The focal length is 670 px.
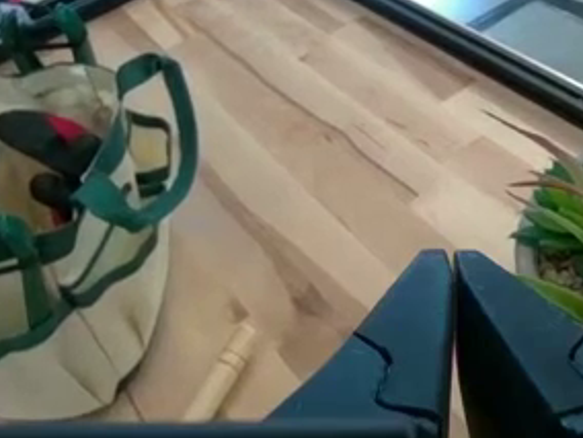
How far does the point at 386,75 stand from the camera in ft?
1.924

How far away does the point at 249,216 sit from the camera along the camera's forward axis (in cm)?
51.5

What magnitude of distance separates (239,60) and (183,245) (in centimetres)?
23.7

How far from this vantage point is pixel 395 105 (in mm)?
554

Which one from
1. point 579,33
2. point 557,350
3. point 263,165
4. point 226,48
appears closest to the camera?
point 557,350

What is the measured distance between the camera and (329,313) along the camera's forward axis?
43.4 cm

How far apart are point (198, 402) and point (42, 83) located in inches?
8.90

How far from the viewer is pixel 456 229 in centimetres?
44.6

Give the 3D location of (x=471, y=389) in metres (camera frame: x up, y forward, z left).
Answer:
(-0.024, 0.092, -0.025)

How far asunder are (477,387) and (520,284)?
15mm

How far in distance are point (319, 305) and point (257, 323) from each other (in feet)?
0.135

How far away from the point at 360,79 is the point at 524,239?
351mm

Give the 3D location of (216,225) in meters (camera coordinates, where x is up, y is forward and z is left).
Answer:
(-0.004, 0.521, 0.054)

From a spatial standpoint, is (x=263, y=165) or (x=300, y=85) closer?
(x=263, y=165)

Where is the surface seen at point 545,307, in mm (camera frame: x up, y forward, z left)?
(-11, 81, -32)

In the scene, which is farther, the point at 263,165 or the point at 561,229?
the point at 263,165

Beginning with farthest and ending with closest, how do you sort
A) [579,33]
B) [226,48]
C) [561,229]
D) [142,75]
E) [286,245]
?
[579,33], [226,48], [286,245], [142,75], [561,229]

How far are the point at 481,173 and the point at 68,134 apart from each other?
0.278 meters

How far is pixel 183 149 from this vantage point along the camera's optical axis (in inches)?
16.52

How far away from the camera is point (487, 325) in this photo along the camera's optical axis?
0.267 ft

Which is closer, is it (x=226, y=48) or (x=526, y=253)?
(x=526, y=253)

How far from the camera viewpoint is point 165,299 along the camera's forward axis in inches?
19.11

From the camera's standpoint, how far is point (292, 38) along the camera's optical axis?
67.2 cm
